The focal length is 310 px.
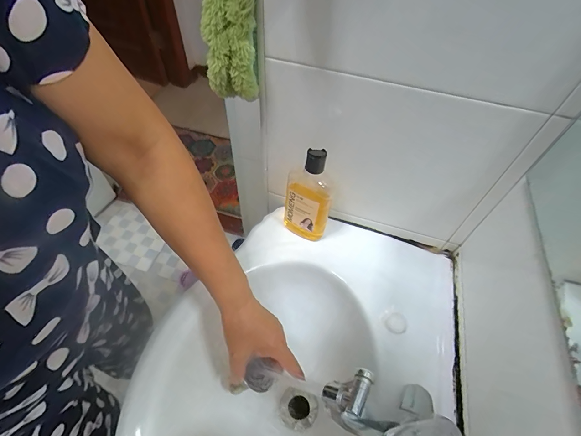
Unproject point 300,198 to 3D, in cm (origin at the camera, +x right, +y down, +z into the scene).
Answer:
(1.5, -3.0, 46.4)

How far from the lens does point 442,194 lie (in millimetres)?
488

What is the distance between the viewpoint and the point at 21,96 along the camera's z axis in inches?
8.21

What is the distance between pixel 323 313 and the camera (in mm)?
512

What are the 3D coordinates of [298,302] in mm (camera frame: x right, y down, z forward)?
(15, 146, 529)

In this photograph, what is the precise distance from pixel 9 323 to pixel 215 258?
177mm

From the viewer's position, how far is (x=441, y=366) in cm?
42.7

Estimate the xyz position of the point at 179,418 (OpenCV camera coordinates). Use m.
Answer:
(-0.147, 0.266, 0.407)

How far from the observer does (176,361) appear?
0.43 m

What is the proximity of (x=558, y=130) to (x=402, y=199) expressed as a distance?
0.21 m

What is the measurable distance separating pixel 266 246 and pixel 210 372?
0.698 ft

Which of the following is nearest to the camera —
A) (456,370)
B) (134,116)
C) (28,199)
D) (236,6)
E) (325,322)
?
(28,199)

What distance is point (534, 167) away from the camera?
0.43m

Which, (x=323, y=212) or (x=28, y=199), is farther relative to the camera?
(x=323, y=212)

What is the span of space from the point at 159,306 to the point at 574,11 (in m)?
1.30

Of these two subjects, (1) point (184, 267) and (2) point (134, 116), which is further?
(1) point (184, 267)

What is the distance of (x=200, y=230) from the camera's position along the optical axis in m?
0.34

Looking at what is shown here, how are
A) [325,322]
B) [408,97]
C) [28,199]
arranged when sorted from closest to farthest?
[28,199]
[408,97]
[325,322]

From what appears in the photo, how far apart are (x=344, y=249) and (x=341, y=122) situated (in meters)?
0.22

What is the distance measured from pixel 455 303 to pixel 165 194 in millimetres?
467

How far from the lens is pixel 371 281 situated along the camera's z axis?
0.50 meters

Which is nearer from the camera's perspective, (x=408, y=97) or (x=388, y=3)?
(x=388, y=3)

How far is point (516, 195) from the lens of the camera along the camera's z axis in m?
0.43
